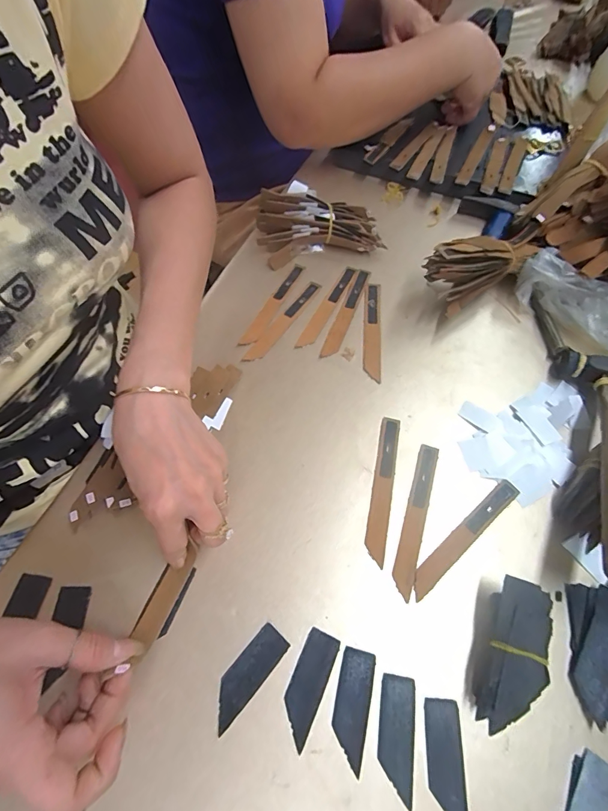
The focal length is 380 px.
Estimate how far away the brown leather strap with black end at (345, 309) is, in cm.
40.6
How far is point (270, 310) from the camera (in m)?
0.413
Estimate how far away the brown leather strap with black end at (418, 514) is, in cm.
31.0
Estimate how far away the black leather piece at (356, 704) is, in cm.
25.2
